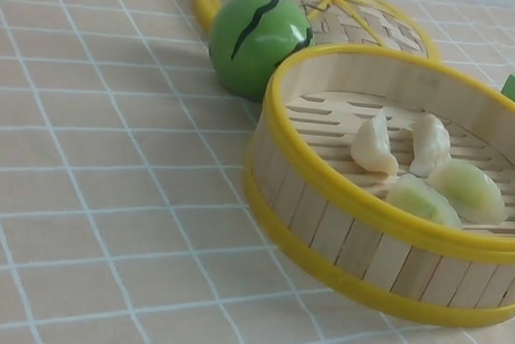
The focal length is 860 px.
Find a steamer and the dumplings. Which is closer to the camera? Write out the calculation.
Steamer: at (359, 206), depth ≈ 48.7 cm
Dumplings: at (372, 146), depth ≈ 56.7 cm
Depths: 48.7 < 56.7
Answer: steamer
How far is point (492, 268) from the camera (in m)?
0.513
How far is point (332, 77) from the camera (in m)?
0.627
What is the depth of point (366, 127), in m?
0.578
